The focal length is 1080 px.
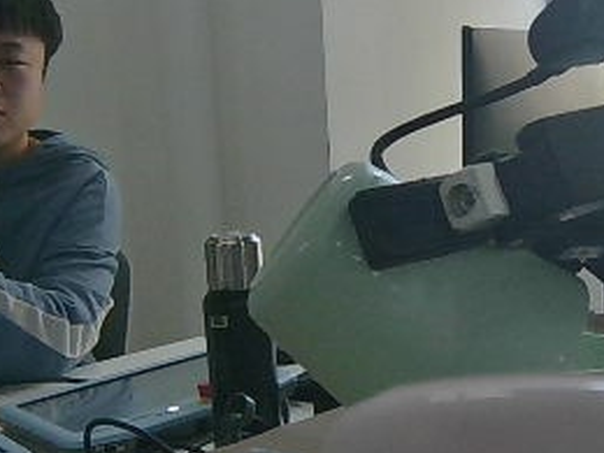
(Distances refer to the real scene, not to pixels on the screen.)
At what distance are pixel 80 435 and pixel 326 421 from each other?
36.9 cm

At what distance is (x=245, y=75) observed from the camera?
252.7 centimetres

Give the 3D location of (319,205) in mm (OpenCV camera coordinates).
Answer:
(5, -6, 297)

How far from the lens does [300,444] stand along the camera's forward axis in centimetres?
89.7

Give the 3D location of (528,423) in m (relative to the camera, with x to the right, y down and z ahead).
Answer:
(0.023, 0.020, 0.107)

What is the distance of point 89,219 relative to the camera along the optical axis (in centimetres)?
165.6

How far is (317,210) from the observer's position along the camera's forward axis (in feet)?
0.97

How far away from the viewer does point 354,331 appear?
29.7 cm

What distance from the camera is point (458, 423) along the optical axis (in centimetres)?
11.3

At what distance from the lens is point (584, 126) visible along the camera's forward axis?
0.942 ft

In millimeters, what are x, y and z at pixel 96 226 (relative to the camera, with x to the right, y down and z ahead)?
(-298, 1, 1658)

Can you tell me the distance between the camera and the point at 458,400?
0.12 metres

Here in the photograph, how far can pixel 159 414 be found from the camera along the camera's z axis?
4.066 ft

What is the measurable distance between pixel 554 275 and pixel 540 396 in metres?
0.20
